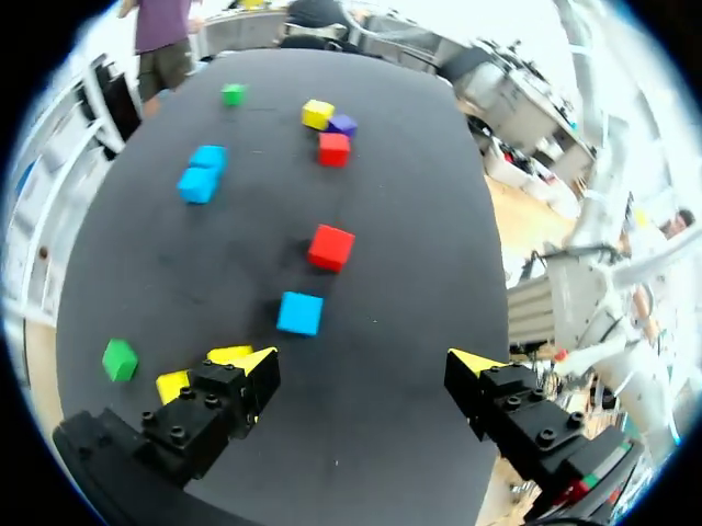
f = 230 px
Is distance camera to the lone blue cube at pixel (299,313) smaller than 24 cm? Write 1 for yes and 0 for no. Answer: 1
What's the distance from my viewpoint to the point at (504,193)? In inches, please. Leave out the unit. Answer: 56.7
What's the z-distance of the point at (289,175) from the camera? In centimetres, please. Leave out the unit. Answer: 24.8
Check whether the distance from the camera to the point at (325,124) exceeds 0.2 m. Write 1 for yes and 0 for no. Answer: 1
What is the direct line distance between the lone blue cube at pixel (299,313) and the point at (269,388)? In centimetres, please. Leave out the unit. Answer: 8.3
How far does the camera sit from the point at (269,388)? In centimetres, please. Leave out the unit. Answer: 9.3
